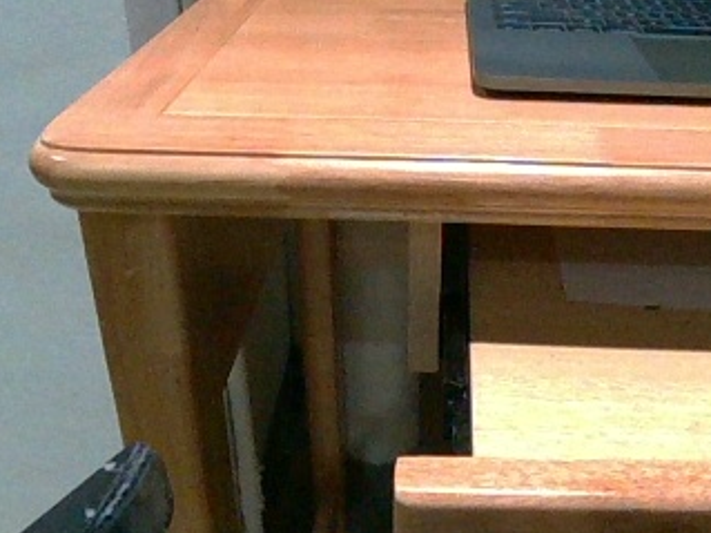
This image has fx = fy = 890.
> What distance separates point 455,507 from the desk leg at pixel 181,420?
Approx. 18.9 centimeters.
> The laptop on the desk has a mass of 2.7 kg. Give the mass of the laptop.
2.7 kg
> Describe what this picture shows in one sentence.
A wooden desk with a rounded edge is seen up close, with part of a laptop on top and a pulled-out section beneath it.
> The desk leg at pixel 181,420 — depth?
Approx. 41.7 centimeters.
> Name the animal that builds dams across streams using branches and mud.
The beaver
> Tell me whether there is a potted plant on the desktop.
No, there isn't.
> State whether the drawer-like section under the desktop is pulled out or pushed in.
It is pulled out.
